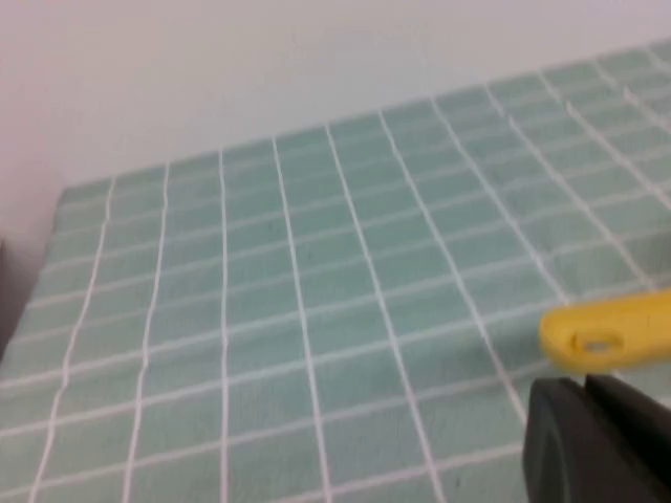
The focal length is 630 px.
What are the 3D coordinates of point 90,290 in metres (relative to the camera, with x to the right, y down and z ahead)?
(-0.179, 0.023, 0.474)

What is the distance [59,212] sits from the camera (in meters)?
0.587

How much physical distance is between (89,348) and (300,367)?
0.494 feet

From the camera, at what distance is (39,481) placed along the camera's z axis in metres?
0.336

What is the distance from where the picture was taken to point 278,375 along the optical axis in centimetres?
36.6

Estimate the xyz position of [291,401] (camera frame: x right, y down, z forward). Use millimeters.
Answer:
(-22, 78, 348)

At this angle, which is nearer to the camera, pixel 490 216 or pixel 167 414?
pixel 167 414

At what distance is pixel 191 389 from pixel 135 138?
32.6 cm

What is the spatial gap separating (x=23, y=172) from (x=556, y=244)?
0.497 meters

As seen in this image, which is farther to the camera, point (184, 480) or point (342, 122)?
point (342, 122)

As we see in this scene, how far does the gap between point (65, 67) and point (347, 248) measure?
316mm

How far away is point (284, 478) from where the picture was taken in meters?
0.310

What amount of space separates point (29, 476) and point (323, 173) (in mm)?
321

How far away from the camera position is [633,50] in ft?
1.995

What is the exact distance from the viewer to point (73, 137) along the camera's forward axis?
23.78 inches

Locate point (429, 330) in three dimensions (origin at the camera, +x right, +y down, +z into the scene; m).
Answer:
(0.057, 0.041, 0.371)

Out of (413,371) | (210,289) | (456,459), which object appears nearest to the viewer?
(456,459)

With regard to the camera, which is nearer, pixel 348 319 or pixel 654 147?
pixel 348 319

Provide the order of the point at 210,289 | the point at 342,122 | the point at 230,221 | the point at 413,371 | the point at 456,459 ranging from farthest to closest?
the point at 342,122 → the point at 230,221 → the point at 210,289 → the point at 413,371 → the point at 456,459

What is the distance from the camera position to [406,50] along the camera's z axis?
1.924ft

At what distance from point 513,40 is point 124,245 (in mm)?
395

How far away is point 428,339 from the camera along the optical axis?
1.199 ft

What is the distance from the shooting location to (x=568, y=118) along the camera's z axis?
21.21 inches
